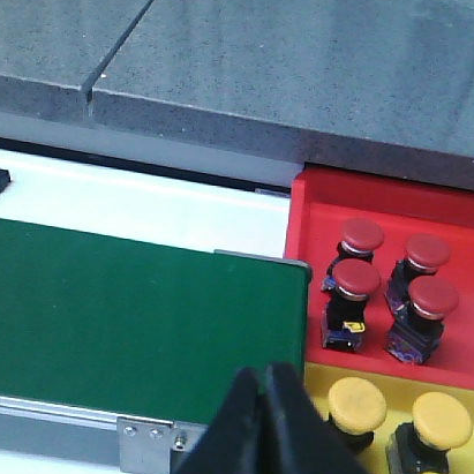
### Ranking the objects by how close they appear to the image's bottom edge, closest first, does the yellow-capped button @ 442,421 rank above the red button @ 354,275?
Yes.

### If an object sitting exactly at the photo's centre swapped places with the red button @ 354,275, which way would the red button @ 354,275 move, right or left?
Left.

### If the image were rotated 180 degrees in its own plane, which side of the yellow-capped button @ 442,421 would the yellow button @ 358,404 be on, right or left?
Right.

### To slip past the yellow button @ 358,404 without contact, should the gripper travel along the left or right part of the frame?
Left.

### If this photo were printed on thin paper and held up to a light, would the red button @ 354,275 look to the left or right of the yellow-capped button @ 442,421 when seen from the front?
Left.

